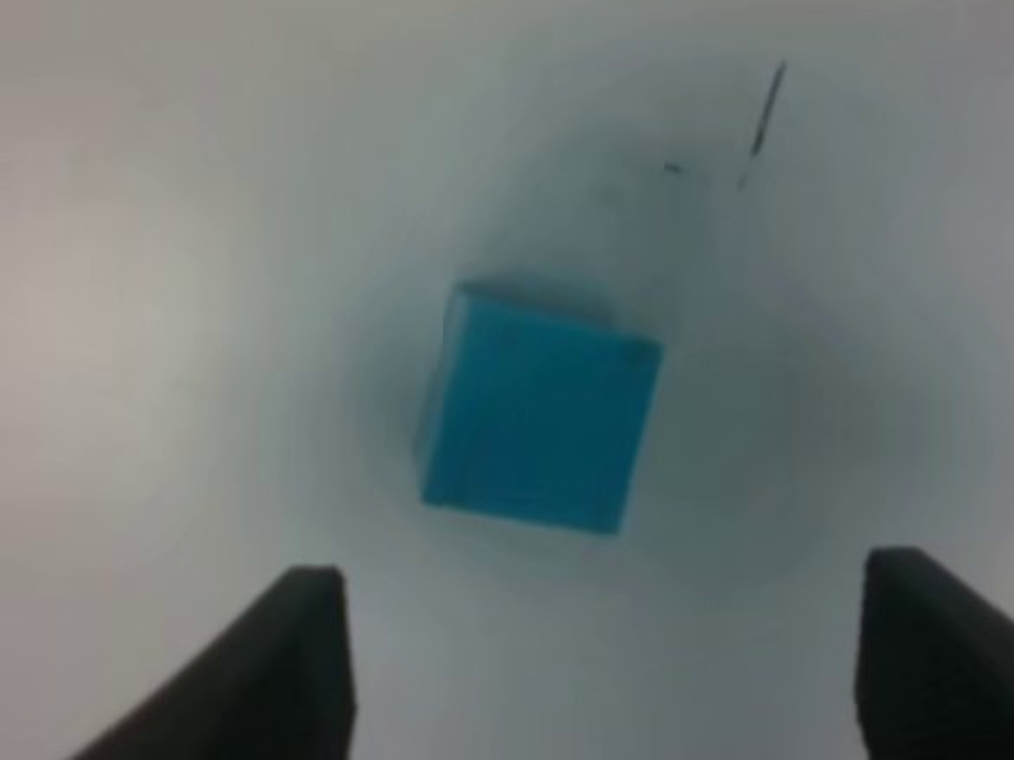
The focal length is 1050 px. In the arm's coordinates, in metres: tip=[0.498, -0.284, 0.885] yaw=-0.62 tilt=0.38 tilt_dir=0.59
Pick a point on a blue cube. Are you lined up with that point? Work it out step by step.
Blue cube: pixel (540, 409)
Spot straight below the gripper: (498, 490)
Error right in the picture ≈ 0.008 m
Error up in the picture ≈ 0.014 m
Picture right, in the arm's axes = (cos(yaw), sin(yaw)) = (cos(-0.62), sin(-0.62)) = (0.814, -0.581)
Picture up, in the arm's axes = (-sin(yaw), cos(yaw)) = (0.581, 0.814)
Move = error right · picture right + error up · picture up = 0.008 · (0.814, -0.581) + 0.014 · (0.581, 0.814) = (0.015, 0.007) m
Target = tip + move = (0.498, -0.284) + (0.015, 0.007) = (0.513, -0.277) m
Length of the move = √(0.015² + 0.007²) = 0.017 m
Lined up (within 0.02 m)? 0.017 < 0.02, so yes
